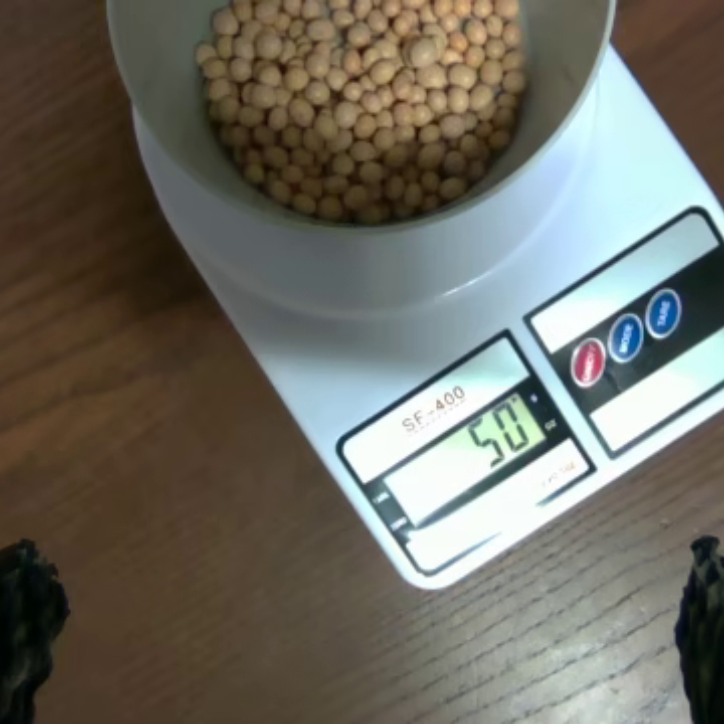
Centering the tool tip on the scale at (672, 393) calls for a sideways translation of 0.10 m to the right.
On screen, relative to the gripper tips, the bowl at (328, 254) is higher.
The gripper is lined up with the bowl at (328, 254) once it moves 0.01 m to the left and 0.02 m up.
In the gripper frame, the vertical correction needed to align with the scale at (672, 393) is 0.03 m down.
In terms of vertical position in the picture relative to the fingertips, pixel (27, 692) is further down.
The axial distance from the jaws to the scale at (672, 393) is 0.12 m.
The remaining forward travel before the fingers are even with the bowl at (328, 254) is 0.10 m.
